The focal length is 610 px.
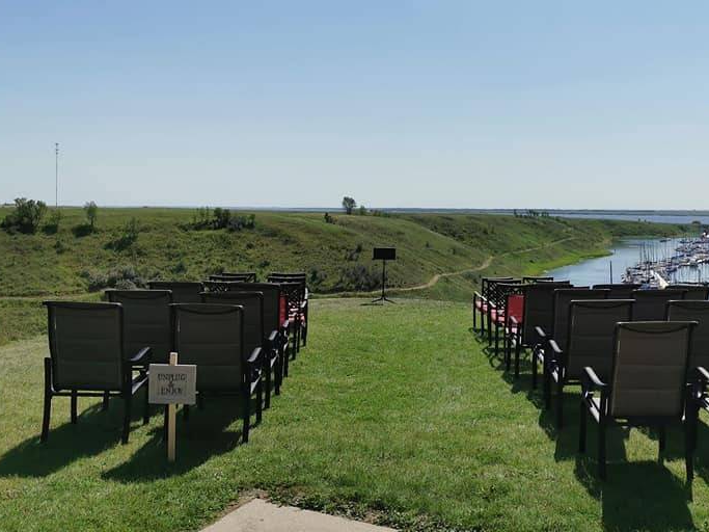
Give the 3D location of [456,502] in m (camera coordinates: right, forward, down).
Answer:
(0.69, 4.10, 1.60)

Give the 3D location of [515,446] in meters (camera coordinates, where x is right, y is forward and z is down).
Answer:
(1.38, 5.19, 1.55)

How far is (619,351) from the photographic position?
14.8 feet

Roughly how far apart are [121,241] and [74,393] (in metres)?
38.3

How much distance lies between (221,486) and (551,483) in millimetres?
2400

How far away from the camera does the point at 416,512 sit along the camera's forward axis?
402cm

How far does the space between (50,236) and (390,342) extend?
3776cm

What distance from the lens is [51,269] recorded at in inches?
1367

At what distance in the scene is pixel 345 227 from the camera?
182 feet

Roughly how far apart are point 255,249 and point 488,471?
38.4 m

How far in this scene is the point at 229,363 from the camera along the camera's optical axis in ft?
17.9

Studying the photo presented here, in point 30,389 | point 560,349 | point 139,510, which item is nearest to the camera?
point 139,510

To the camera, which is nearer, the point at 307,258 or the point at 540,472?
the point at 540,472

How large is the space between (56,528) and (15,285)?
3162cm

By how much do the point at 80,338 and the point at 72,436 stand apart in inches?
38.1

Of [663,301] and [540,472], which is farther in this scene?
[663,301]

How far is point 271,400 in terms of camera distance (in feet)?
22.3

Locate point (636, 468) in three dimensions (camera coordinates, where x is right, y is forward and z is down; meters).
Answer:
(2.20, 4.70, 1.58)

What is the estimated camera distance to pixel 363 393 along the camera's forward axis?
7.07 metres

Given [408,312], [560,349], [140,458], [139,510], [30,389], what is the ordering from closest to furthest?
1. [139,510]
2. [140,458]
3. [560,349]
4. [30,389]
5. [408,312]

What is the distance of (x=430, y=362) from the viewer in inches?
349

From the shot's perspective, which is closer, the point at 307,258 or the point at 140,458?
the point at 140,458

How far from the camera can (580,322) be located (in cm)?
569
